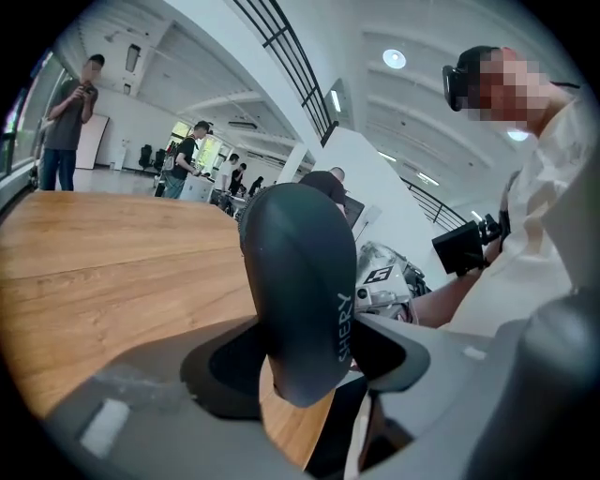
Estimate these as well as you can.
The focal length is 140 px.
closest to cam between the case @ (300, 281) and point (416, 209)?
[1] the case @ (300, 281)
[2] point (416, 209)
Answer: [1]
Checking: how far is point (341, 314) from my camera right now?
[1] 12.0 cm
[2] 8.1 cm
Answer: [2]
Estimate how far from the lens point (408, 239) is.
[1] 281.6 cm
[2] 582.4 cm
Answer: [1]
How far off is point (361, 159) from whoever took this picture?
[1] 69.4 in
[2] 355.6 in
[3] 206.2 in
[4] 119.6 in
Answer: [4]
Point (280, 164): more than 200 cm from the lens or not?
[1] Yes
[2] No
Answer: [1]
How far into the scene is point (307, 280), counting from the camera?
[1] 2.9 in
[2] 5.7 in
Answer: [1]
